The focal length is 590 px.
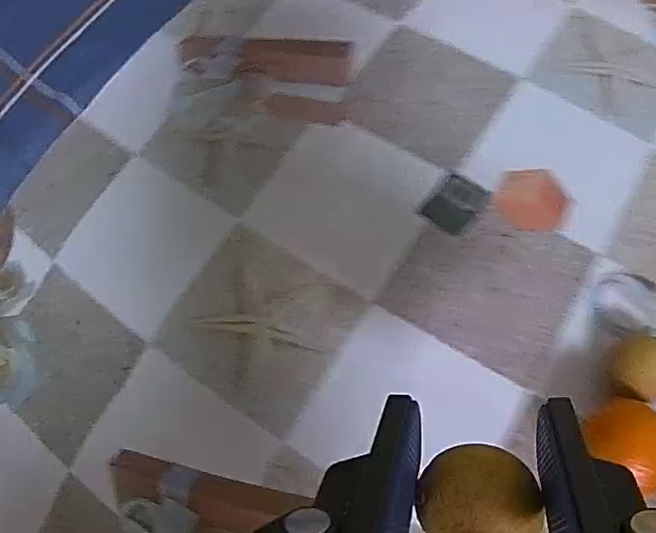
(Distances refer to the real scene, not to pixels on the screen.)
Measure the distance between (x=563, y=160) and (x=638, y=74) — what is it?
0.226 feet

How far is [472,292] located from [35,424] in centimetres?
19.0

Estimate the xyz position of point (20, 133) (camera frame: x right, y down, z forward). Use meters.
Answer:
(-0.172, -0.069, 0.283)

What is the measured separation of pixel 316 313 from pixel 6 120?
217 millimetres

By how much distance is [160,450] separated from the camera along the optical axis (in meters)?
0.210

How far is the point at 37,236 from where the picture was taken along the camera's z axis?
255 millimetres

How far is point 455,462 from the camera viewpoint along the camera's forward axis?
0.353 feet

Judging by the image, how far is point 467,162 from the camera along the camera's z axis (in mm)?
235

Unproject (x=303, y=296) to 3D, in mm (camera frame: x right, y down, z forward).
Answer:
(-9, 11, 225)

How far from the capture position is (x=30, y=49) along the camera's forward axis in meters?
0.309

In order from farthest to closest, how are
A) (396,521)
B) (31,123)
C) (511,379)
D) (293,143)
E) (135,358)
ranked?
(31,123) → (293,143) → (135,358) → (511,379) → (396,521)

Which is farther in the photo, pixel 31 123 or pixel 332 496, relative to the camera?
pixel 31 123

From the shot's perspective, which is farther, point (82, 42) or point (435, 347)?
point (82, 42)

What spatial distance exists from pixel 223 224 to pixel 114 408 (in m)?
0.088

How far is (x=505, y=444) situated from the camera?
193 mm

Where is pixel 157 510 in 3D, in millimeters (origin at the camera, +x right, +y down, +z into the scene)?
(-68, 89, 201)

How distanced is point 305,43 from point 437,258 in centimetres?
13.0

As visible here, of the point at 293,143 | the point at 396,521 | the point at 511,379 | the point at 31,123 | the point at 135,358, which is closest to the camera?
the point at 396,521

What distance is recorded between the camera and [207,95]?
27.0 cm

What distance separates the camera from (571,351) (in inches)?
7.89

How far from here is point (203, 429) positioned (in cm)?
21.1

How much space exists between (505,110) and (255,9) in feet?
0.472
